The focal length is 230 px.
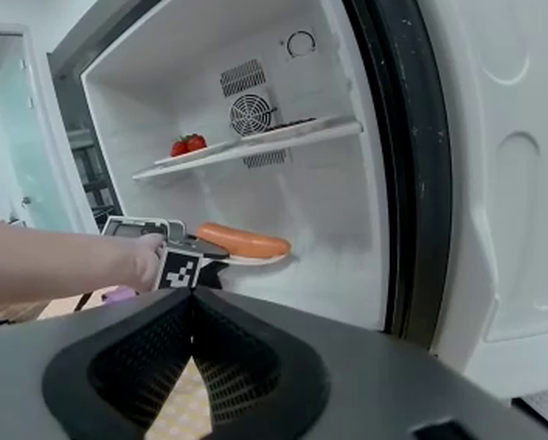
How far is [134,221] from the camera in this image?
0.842 ft

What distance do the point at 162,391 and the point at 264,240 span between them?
0.992 feet

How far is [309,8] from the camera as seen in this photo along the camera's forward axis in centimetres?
26.3

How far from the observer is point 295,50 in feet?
1.02

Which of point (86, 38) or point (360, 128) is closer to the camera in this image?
point (360, 128)

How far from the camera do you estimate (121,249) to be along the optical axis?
20.0 centimetres

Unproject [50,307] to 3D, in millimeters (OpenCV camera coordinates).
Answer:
(-505, 239, 389)

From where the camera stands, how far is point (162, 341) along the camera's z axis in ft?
0.27

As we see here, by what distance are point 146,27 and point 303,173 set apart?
0.32 meters

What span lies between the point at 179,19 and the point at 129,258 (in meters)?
0.27

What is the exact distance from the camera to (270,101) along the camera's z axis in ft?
1.17

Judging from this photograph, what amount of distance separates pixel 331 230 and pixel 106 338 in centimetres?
40.5

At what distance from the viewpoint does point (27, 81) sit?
2.646 feet

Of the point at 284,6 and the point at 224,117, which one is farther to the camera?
the point at 224,117

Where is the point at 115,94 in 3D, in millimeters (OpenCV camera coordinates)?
(-239, -197, 275)

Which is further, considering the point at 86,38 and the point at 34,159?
the point at 34,159

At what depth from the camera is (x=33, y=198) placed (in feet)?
4.24

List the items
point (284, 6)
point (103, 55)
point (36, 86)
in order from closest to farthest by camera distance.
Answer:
point (103, 55) → point (284, 6) → point (36, 86)

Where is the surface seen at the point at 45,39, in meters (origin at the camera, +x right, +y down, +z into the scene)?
(-1.500, -1.247, 0.808)

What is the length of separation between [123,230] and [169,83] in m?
0.30

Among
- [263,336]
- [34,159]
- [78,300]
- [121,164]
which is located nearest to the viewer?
[263,336]

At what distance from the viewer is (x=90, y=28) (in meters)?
0.87
